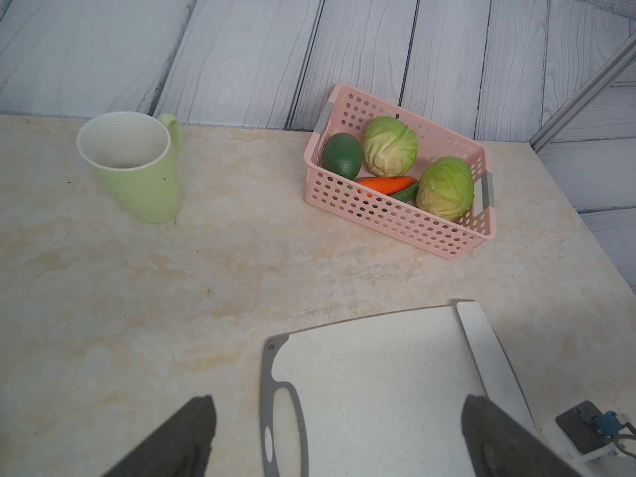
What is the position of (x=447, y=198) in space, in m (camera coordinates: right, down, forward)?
(0.200, -0.056, 0.401)

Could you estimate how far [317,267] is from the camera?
1.213 ft

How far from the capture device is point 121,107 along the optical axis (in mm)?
423

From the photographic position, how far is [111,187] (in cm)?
28.6

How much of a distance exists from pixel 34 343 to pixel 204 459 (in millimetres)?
297

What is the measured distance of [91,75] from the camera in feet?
1.274

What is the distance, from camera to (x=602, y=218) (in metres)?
0.576

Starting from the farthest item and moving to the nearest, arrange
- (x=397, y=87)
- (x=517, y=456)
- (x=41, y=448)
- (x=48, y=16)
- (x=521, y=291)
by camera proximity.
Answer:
(x=397, y=87)
(x=521, y=291)
(x=48, y=16)
(x=41, y=448)
(x=517, y=456)

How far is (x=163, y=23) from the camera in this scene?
1.204ft

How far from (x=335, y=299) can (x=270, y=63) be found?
1.153ft

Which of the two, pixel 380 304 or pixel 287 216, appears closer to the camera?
pixel 380 304

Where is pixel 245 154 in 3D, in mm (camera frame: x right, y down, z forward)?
(-115, -126, 442)

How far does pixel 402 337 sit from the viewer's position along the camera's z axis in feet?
1.132

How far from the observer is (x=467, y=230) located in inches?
14.31

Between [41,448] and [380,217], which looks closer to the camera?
[41,448]

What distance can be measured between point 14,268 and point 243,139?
31.4 centimetres

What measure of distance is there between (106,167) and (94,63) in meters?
0.218

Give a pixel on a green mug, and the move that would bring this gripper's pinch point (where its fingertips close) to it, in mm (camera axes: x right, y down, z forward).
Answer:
(139, 185), offset (-189, -105, 196)
